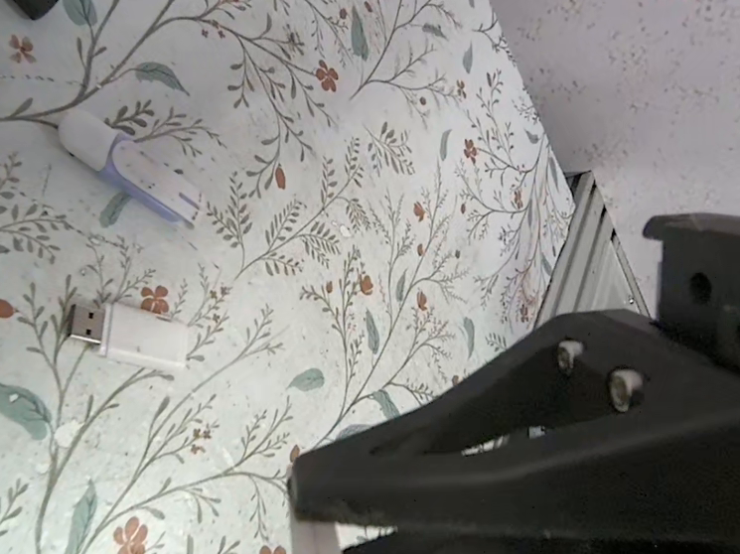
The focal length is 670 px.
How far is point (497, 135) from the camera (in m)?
0.523
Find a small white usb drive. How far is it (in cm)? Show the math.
Position in the image: (135, 337)
Edges: (68, 318), (188, 348)
Size in the image = √((188 - 68)² + (348 - 318)²) = 124 px
True size ≈ 4.7 cm
Depth = focal length · true size / size in the image = 670 · 4.7 / 124 = 25.4 cm
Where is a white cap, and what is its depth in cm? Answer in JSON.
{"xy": [89, 138], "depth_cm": 25.1}
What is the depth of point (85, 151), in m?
0.250
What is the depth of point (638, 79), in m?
0.653
